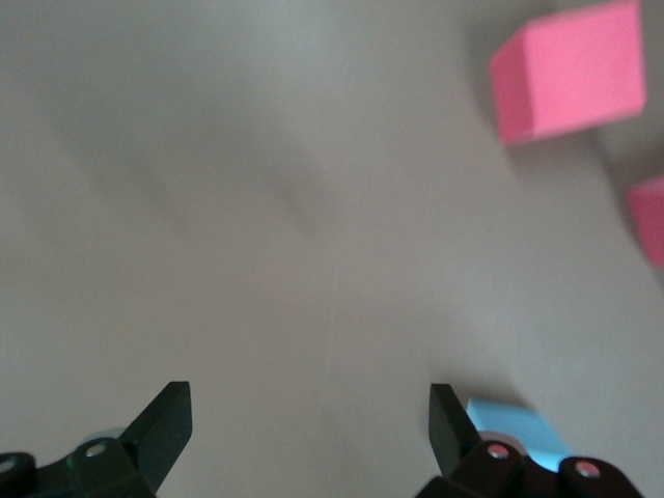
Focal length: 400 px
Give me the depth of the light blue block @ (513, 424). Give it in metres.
I'd estimate 0.290 m.
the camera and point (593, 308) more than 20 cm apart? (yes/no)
Yes.
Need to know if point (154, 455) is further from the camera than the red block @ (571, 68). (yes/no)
No.
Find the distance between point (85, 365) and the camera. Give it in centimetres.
34.1 cm from the camera.
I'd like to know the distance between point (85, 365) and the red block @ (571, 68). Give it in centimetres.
Somewhere around 41.9 cm.
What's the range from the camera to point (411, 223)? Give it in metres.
It's 0.307 m away.
